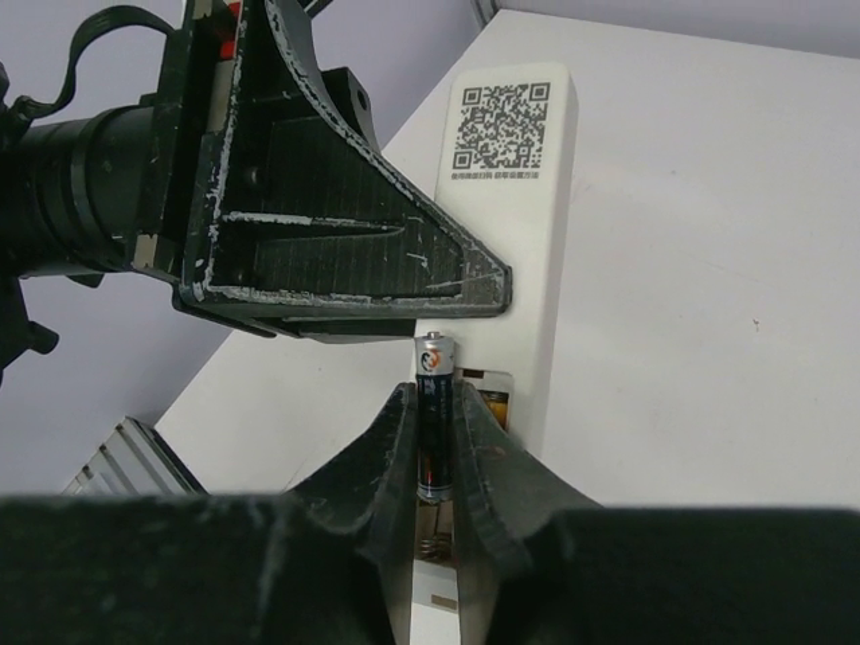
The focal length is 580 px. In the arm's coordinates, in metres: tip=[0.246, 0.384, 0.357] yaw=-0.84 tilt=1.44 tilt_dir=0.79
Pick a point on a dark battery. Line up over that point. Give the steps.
Dark battery: at (433, 346)
Spot straight below the gripper: (438, 396)
Error right in the picture ≈ 0.004 m
Error up in the picture ≈ 0.009 m
Picture right, in the arm's axes = (cos(yaw), sin(yaw)) = (cos(-0.84), sin(-0.84)) = (0.667, -0.745)
Picture up, in the arm's axes = (-sin(yaw), cos(yaw)) = (0.745, 0.667)
Move = error right × picture right + error up × picture up = 0.004 × (0.667, -0.745) + 0.009 × (0.745, 0.667) = (0.009, 0.003) m
Target = tip + move = (0.246, 0.384) + (0.009, 0.003) = (0.255, 0.387) m
Length of the move = √(0.009² + 0.003²) = 0.009 m
Already lined up (within 0.02 m)? 0.009 < 0.02, so yes
